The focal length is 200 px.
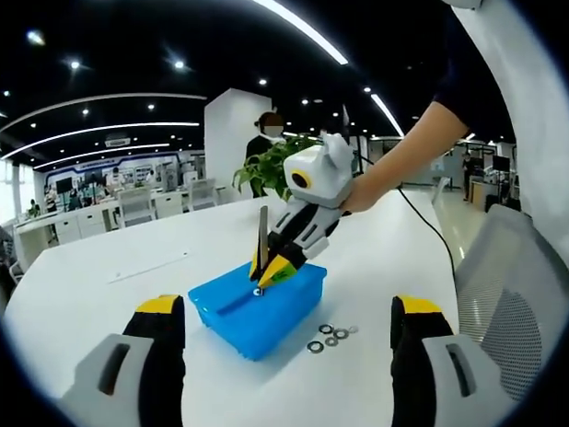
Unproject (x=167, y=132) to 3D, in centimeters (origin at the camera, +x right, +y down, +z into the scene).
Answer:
(-343.8, -237.0, 456.9)

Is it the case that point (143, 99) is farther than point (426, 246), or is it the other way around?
point (143, 99)

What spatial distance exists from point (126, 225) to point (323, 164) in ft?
8.21

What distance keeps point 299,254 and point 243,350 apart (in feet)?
0.41

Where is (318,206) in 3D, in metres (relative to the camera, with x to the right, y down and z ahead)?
(0.045, -0.009, 0.260)

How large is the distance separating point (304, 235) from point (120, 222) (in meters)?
2.47

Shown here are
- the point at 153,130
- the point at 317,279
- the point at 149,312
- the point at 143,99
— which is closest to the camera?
the point at 149,312

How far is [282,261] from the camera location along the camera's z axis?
0.22 m

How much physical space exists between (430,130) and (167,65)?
368.3 centimetres

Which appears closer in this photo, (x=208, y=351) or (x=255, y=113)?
(x=208, y=351)

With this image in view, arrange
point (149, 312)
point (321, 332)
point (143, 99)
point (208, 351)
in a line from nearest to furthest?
point (149, 312)
point (208, 351)
point (321, 332)
point (143, 99)

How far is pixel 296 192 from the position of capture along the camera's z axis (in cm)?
25.7

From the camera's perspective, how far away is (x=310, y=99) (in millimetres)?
3828

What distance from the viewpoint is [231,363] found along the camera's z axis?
0.16 m

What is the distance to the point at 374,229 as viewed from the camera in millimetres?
583

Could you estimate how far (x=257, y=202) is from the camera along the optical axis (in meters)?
1.23

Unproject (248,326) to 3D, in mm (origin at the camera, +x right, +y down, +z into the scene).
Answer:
(-37, 115, 172)

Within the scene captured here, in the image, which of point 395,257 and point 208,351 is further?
point 395,257

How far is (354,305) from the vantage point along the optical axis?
0.26m

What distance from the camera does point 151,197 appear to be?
2185 millimetres

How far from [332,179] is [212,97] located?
4307 millimetres

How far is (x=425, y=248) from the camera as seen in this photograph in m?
0.39

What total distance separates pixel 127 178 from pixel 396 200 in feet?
19.94
